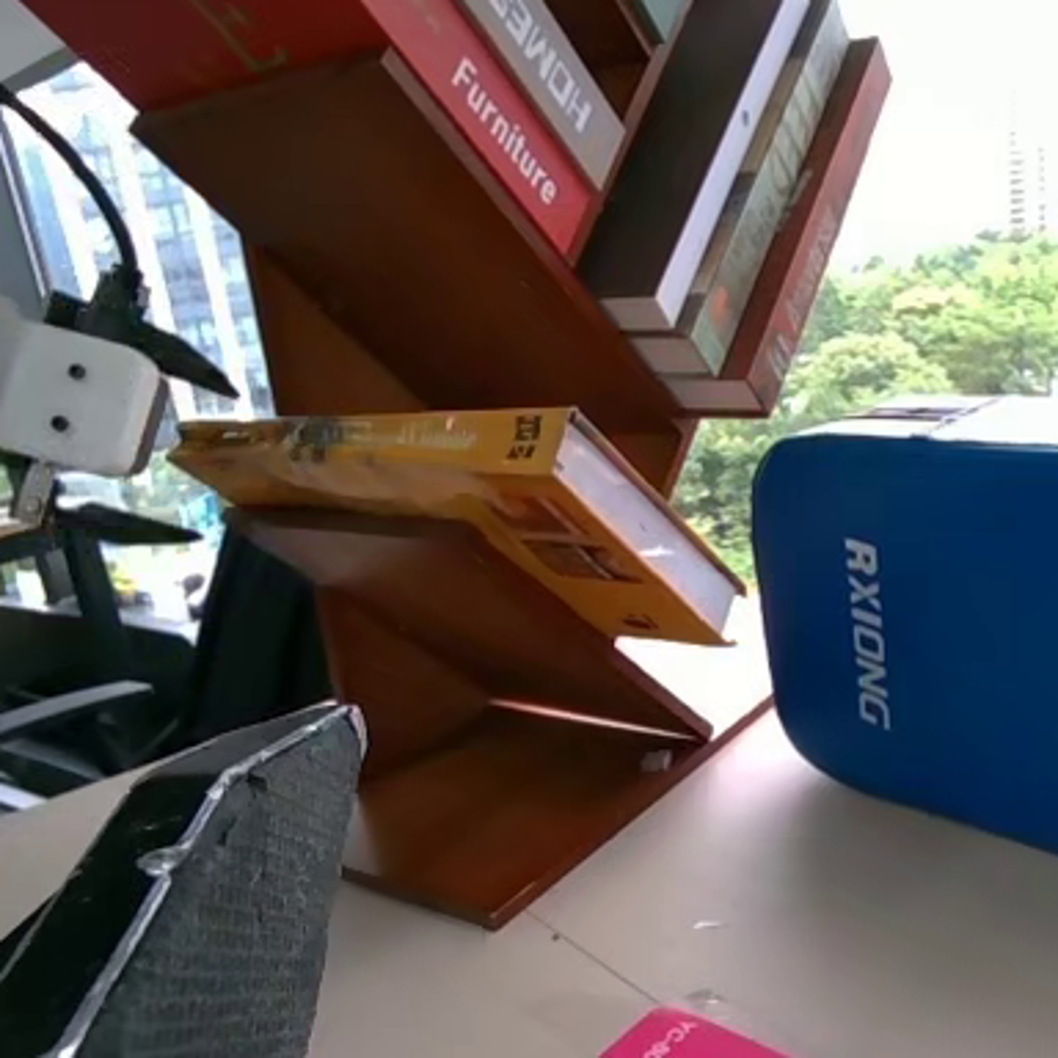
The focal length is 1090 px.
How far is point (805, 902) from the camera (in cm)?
41.5
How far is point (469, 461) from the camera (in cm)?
37.0
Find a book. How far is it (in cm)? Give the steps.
Location: (728, 53)
Edge pixels: (646, 117), (743, 158)
Span in the image = √((743 - 646)² + (158 - 117)²) = 105 px
Physical span ≈ 5.2 cm
Distance from the camera = focal length · physical span / span in the image = 1090 · 5.2 / 105 = 54.0 cm
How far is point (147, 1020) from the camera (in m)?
0.062
